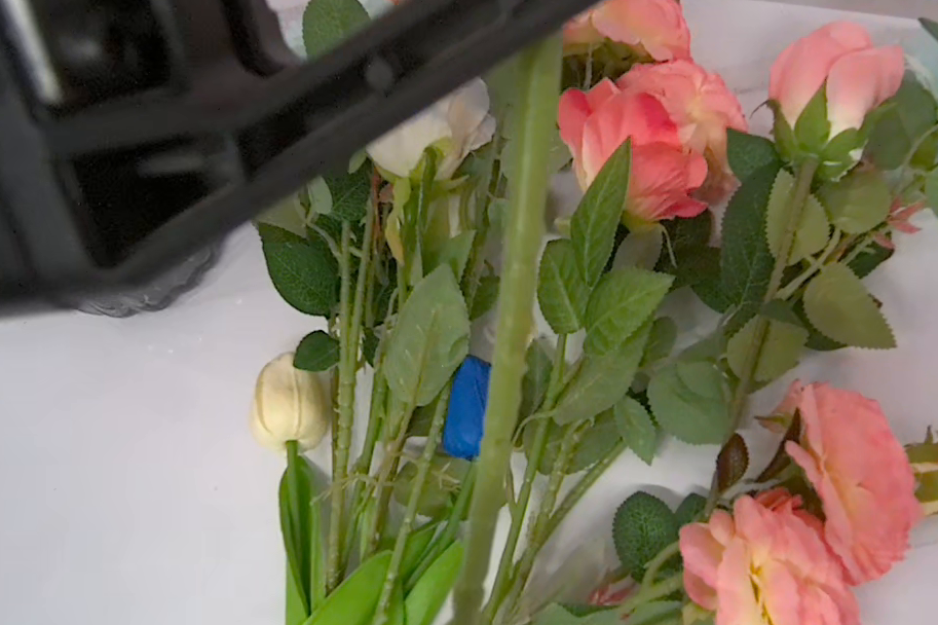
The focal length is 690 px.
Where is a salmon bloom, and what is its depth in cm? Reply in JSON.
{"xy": [763, 574], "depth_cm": 24.2}
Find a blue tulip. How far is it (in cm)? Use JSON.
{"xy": [469, 384], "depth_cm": 31.2}
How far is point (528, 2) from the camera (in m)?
0.069
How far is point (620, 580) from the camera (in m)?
0.290
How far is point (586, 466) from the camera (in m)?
0.313
